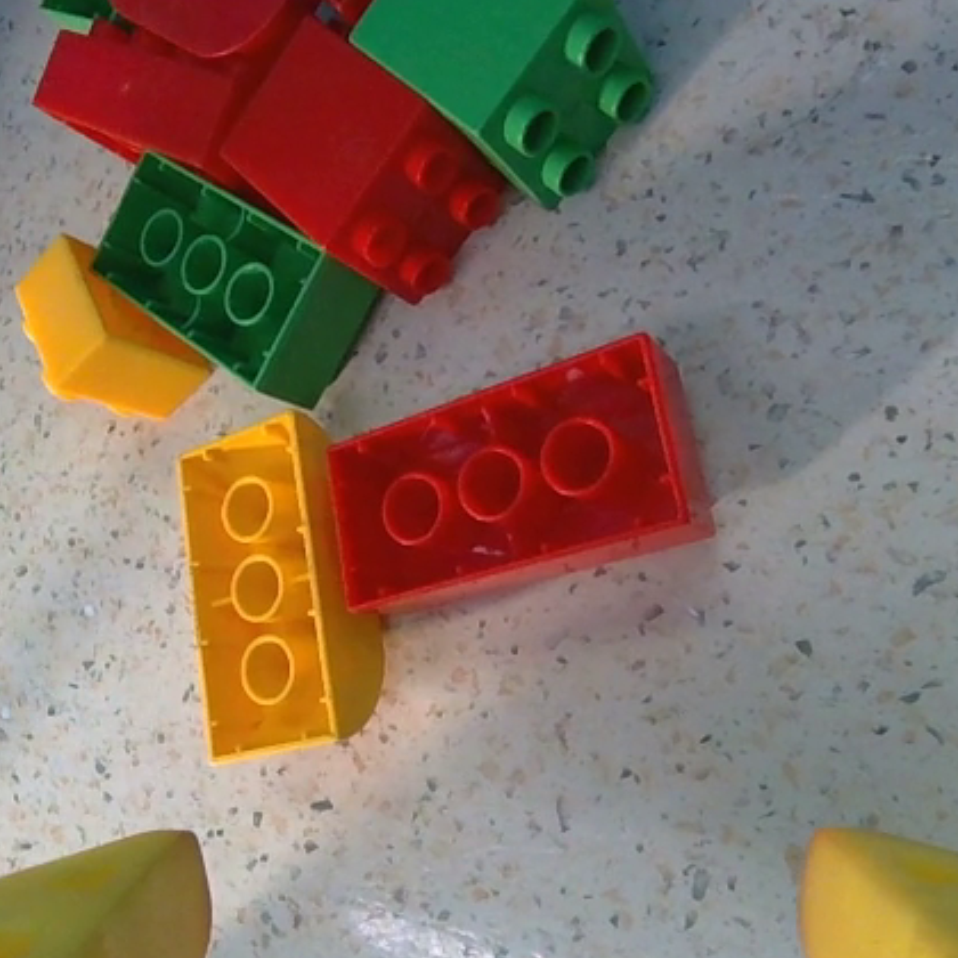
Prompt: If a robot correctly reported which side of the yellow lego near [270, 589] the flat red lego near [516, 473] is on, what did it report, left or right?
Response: right

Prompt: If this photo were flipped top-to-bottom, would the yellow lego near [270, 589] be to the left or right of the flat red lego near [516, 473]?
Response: left

